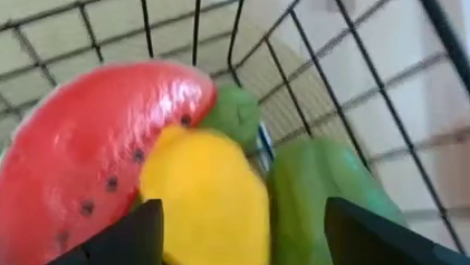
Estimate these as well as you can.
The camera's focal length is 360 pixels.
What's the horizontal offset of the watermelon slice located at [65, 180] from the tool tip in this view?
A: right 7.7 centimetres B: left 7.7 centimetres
B: left 7.7 centimetres
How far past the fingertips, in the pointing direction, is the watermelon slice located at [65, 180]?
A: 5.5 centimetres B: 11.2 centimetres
A: 5.5 centimetres
